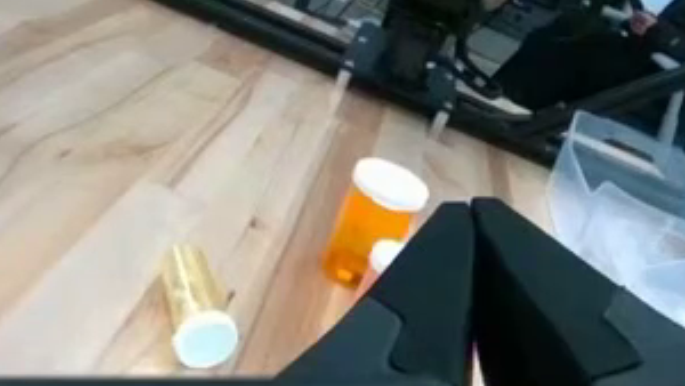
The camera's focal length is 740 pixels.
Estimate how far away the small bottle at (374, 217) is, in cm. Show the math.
True span ~ 7.6 cm
Edge pixels: (341, 284), (399, 167)
Apparent span = sqrt((399 - 341)**2 + (284 - 167)**2) = 131 px
Depth = focal length * true span / apparent span = 740 * 7.6 / 131 = 42.9 cm
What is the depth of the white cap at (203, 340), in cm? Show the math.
True span ~ 2.7 cm
Edge pixels: (176, 354), (233, 326)
Apparent span = sqrt((233 - 176)**2 + (354 - 326)**2) = 64 px
Depth = focal length * true span / apparent span = 740 * 2.7 / 64 = 31.2 cm
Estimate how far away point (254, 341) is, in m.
0.362
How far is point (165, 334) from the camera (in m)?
0.341
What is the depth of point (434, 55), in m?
0.773
